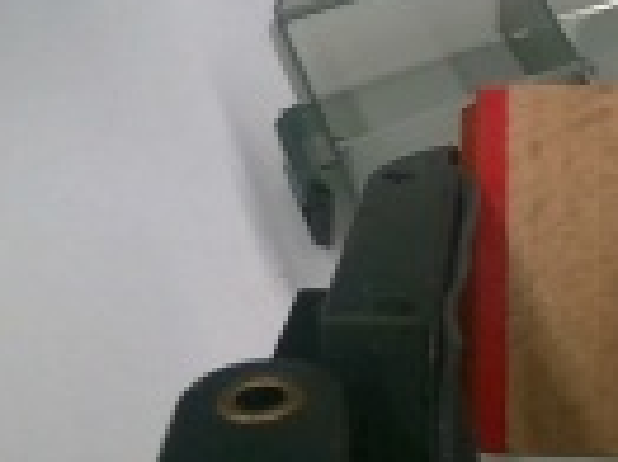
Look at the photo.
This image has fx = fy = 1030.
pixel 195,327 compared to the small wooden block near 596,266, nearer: The small wooden block near 596,266
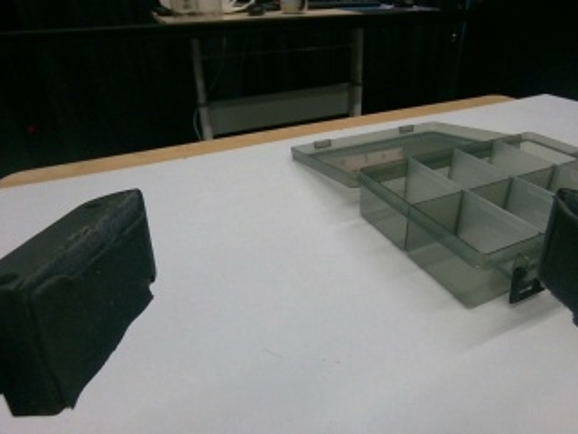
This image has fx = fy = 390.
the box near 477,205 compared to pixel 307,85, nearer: The box near 477,205
